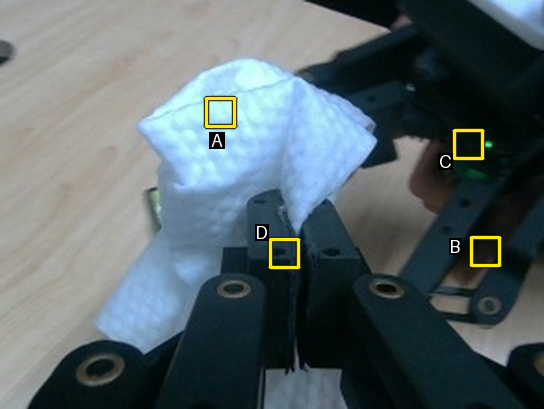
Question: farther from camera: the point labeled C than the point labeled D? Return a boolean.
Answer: True

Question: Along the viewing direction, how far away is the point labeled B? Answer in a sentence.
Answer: It's roughly 13.5 cm from the lens.

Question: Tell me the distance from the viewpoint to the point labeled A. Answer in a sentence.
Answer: It's 9.9 cm away.

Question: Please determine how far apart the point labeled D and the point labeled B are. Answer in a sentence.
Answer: That's roughly 8.7 cm.

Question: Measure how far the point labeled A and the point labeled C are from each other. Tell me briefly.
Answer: Just about 7.9 cm.

